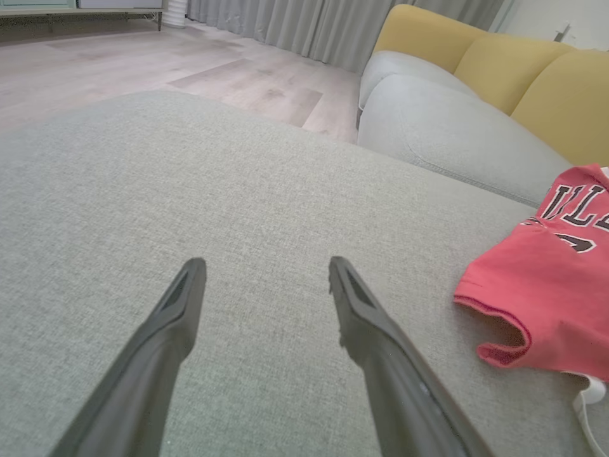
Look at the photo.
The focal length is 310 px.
Looking at the sofa at (450, 132) and the jersey at (576, 305), what sits nearer the lens is the jersey.
The distance separating the sofa at (450, 132) and the jersey at (576, 305) is roughly 59 centimeters.
A string stretched from the surface at (321, 413) to the surface at (368, 115) would measure 126 centimeters.
Comparing how far the surface at (321, 413) and the surface at (194, 221) are from the camera, the nearer is the surface at (321, 413).
Of the surface at (438, 233) and the surface at (200, 390), the camera is closer to the surface at (200, 390).
From the camera's viewpoint, the closer of the surface at (478, 252) and the surface at (368, 115) is the surface at (478, 252).
